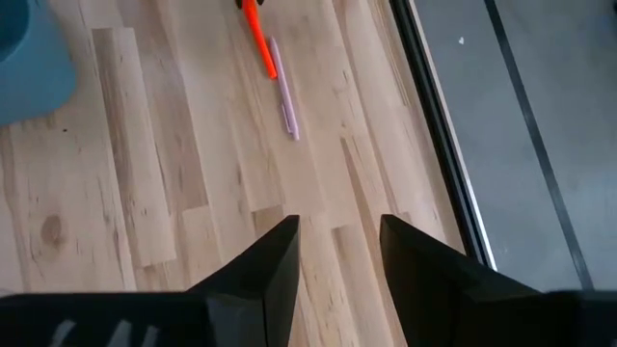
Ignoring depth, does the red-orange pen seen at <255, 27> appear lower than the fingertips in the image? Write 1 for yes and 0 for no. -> 0.
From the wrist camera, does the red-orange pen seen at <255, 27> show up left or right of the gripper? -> Pretty sure it's left.
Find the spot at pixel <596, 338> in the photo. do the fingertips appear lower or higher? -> In the photo, the fingertips appear higher than the spot at pixel <596, 338>.
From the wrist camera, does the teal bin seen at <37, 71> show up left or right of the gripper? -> Pretty sure it's left.
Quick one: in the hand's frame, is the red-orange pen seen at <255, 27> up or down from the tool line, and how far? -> Move 0.092 meters up.
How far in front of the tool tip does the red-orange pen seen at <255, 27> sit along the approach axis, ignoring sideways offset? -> Close to 0.359 meters.
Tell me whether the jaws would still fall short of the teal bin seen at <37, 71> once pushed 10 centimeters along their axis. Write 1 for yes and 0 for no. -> 1
